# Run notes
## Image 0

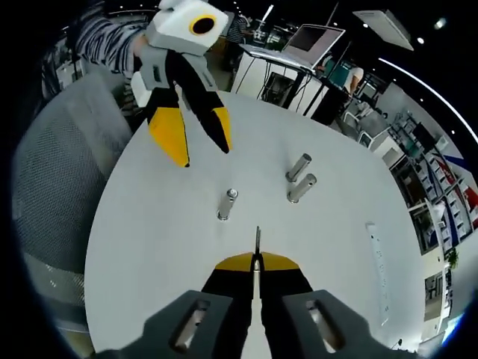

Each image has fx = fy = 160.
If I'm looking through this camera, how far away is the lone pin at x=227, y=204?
0.190 meters
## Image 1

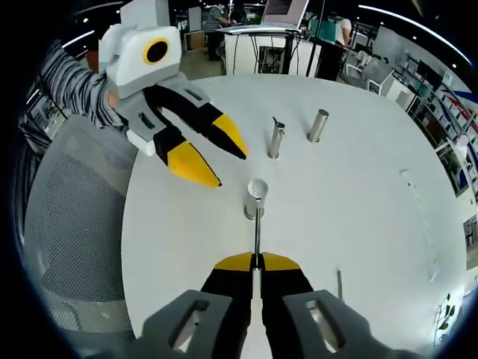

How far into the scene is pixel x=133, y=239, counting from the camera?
0.169 meters
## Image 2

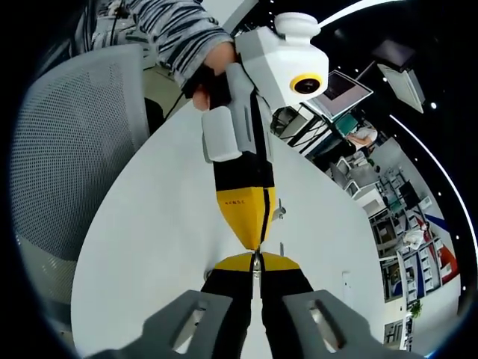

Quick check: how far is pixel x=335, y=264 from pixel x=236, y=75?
0.477 meters
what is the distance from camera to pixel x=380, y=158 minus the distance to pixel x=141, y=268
4.124 meters
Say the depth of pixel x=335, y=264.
0.356 meters
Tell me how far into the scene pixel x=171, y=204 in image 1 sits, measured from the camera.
0.200 meters
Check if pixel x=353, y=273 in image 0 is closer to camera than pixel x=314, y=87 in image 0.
yes
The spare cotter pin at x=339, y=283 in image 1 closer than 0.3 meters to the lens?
yes
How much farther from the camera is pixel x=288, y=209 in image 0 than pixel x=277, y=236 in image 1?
0.088 meters
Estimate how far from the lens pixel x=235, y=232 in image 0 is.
0.218 meters
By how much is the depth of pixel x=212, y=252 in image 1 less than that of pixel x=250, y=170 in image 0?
0.124 meters
